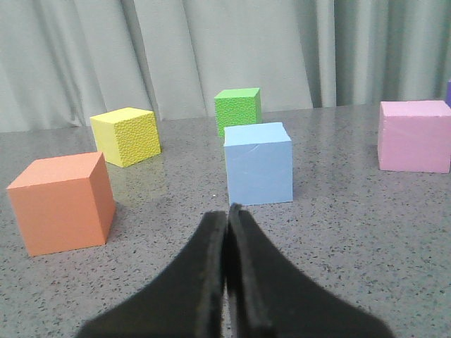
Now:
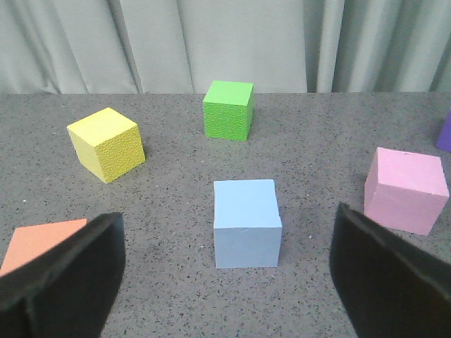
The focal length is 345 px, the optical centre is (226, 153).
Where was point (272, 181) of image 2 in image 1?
[280, 122]
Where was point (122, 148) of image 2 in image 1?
[139, 133]
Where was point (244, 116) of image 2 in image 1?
[253, 108]
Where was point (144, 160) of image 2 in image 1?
[159, 152]
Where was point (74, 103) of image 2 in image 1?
hidden
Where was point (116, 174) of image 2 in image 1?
[132, 160]
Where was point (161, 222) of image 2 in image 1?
[175, 184]
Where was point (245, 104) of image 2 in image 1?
[253, 96]
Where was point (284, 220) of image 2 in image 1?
[298, 175]
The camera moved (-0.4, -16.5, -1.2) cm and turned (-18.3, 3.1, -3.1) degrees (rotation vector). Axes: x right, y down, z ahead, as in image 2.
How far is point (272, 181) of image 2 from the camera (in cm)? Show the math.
Match in image 1: (280, 122)
Lens distortion: small
Without the rotation = (280, 122) rotated by (18.3, -3.1, 3.1) degrees = (269, 7)
Disparity in y = 7 - 181 = -174 px
Pixels from centre = 7 - 153 = -146 px
Depth = (focal length · move down - pixels from centre · move ahead) / disparity = (345 · (-16.5) - (-146) · (-1.2)) / (-174) = (-5692.5 - 175.2) / (-174) = -5867.7 / (-174) = 33.7 cm
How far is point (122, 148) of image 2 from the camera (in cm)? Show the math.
Match in image 1: (139, 133)
Lens distortion: small
Without the rotation = (139, 133) rotated by (18.3, -3.1, 3.1) degrees = (116, 9)
Disparity in y = 9 - 148 = -139 px
Pixels from centre = 9 - 153 = -144 px
Depth = (focal length · move down - pixels from centre · move ahead) / disparity = (345 · (-16.5) - (-144) · (-1.2)) / (-139) = (-5692.5 - 172.8) / (-139) = -5865.3 / (-139) = 42.2 cm
